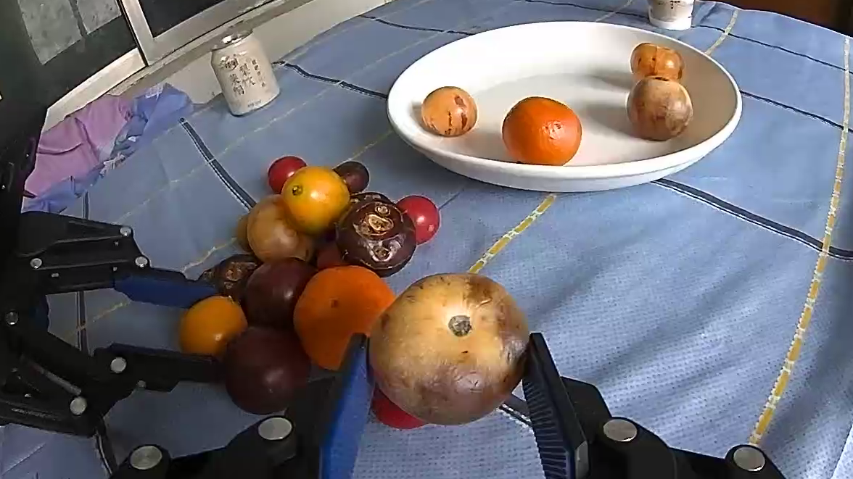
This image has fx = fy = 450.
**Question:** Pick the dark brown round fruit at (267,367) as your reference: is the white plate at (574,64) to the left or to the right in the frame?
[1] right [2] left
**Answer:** [1]

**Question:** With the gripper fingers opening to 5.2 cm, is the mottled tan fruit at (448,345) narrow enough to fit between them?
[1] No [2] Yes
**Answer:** [2]

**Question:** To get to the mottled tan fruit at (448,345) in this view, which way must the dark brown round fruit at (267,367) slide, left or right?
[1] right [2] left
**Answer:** [1]

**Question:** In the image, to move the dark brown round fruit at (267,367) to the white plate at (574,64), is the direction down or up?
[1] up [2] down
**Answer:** [1]

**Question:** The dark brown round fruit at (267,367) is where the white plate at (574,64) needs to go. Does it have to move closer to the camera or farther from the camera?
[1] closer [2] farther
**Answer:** [1]

